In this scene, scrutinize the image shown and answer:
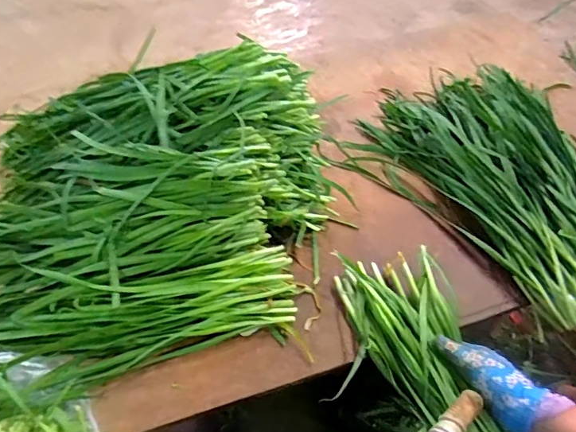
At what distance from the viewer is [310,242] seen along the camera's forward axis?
62.9 cm

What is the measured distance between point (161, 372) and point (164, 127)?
0.301m

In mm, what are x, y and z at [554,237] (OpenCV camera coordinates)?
(324, 26, 538)

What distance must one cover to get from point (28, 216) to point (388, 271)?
481mm

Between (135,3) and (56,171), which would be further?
(135,3)

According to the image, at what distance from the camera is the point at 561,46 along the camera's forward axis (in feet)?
4.819

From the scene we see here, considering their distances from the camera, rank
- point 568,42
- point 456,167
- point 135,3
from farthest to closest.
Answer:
point 135,3
point 568,42
point 456,167

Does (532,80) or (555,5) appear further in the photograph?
(555,5)

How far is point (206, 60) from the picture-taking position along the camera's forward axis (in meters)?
0.694

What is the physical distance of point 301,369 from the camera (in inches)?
20.29

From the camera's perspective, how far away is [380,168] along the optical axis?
70.5 centimetres

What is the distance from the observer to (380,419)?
672 mm

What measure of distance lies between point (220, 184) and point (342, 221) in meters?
0.189

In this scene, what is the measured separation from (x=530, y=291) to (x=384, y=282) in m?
0.178

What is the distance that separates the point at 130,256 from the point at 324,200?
260 millimetres

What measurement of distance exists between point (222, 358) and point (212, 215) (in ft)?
0.559

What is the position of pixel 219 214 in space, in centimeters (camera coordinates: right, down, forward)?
(-8.2, -0.1, 55.4)

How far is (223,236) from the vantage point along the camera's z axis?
0.577 m

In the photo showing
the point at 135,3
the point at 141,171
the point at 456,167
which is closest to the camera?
the point at 141,171

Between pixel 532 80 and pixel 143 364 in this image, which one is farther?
pixel 532 80

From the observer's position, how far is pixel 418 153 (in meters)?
0.691

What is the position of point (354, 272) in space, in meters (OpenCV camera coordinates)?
(0.083, 0.070, 0.560)

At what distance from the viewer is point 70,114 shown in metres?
0.696
